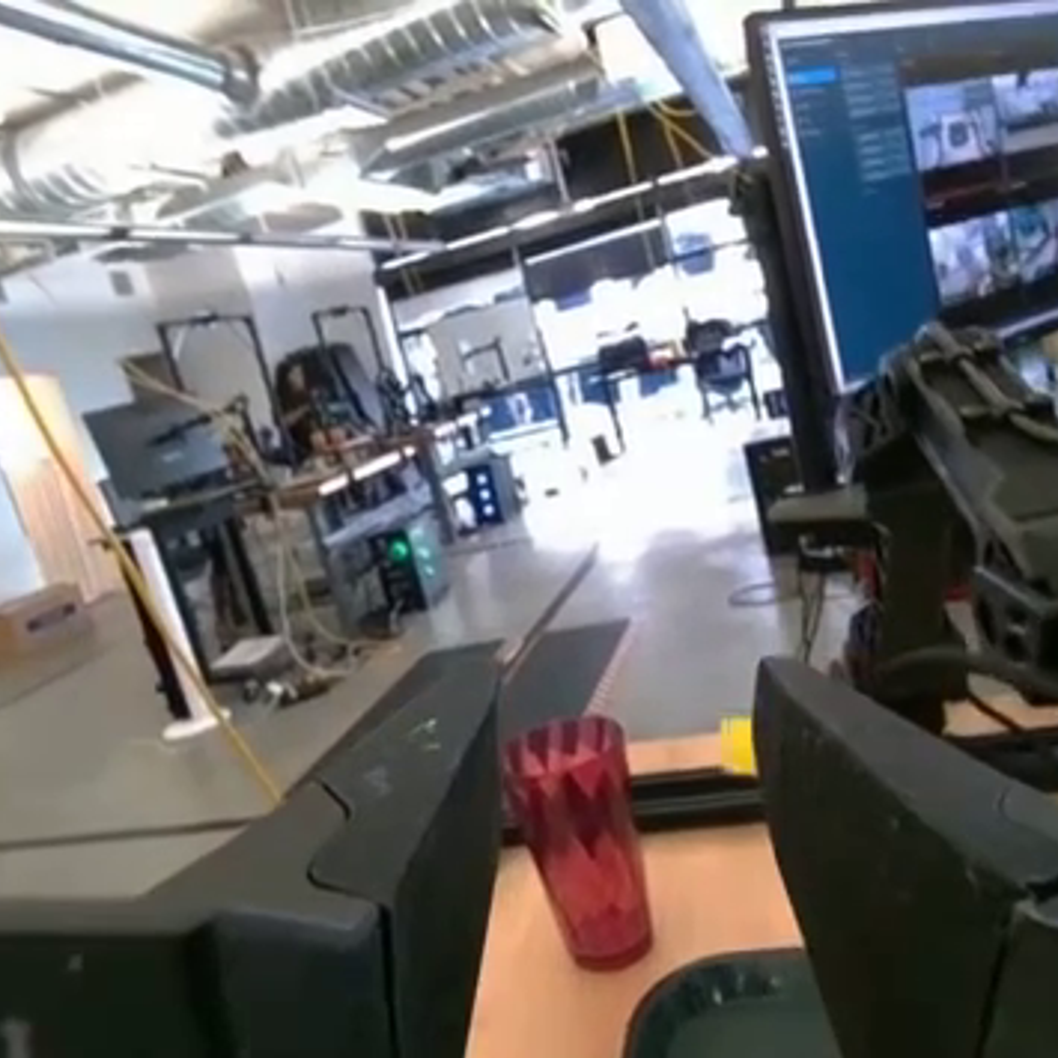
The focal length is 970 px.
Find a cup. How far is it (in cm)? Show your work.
Location: (567, 761)
Opposite edges: (559, 723), (595, 968)
Apparent size = √((595 − 559)² + (968 − 723)²) = 248 px
Real size ≈ 17.1 cm
Depth = focal length × real size ÷ apparent size = 970 × 17.1 ÷ 248 = 66.9 cm
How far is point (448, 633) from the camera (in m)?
4.471
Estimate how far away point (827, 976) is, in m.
0.087
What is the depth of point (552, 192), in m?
5.955
